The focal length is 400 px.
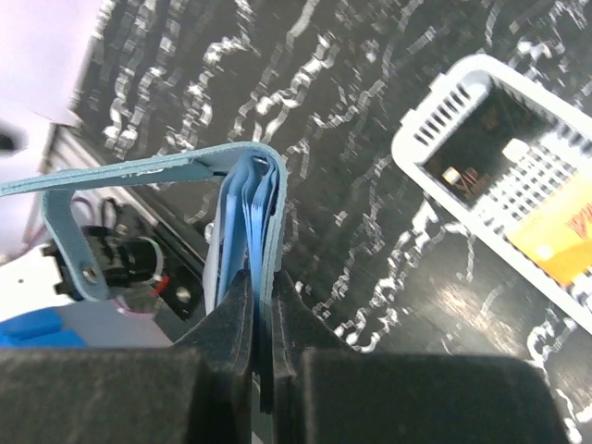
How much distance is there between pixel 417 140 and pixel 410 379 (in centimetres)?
35.8

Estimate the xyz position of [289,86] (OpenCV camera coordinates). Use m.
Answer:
(-0.007, -0.151, 0.450)

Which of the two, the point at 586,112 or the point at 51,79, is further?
the point at 51,79

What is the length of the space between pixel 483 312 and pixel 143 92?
0.509 metres

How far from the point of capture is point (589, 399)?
1.084ft

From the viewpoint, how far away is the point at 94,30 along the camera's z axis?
0.614 metres

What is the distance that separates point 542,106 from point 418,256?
0.520 ft

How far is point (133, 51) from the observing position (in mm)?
573

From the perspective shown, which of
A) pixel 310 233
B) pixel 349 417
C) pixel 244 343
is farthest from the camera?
pixel 310 233

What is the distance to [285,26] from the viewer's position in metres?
0.450

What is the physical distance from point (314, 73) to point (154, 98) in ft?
0.817

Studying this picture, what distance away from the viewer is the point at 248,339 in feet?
0.275

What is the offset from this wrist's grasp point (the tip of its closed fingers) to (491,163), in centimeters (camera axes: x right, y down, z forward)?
(17.3, -6.9, 19.3)

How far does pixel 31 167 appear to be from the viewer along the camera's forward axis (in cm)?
67.6

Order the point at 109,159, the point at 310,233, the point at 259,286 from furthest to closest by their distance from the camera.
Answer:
the point at 109,159 → the point at 310,233 → the point at 259,286

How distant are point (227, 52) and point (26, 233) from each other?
0.557 m

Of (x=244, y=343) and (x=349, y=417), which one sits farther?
(x=244, y=343)

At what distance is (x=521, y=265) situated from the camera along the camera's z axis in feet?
1.026

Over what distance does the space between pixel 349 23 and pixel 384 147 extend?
134 millimetres

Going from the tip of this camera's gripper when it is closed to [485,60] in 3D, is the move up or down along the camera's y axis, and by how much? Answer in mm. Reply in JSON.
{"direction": "up", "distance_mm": 145}

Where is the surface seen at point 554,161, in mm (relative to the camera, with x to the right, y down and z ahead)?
(208, -49, 336)

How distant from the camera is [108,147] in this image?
60.9cm

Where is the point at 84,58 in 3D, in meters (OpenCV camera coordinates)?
(-0.345, -0.267, 0.631)

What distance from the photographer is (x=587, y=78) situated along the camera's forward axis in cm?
32.4

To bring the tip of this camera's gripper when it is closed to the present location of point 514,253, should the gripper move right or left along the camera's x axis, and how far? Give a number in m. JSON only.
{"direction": "right", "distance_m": 0.180}

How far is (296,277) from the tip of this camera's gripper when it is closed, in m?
0.309

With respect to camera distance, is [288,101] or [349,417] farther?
[288,101]
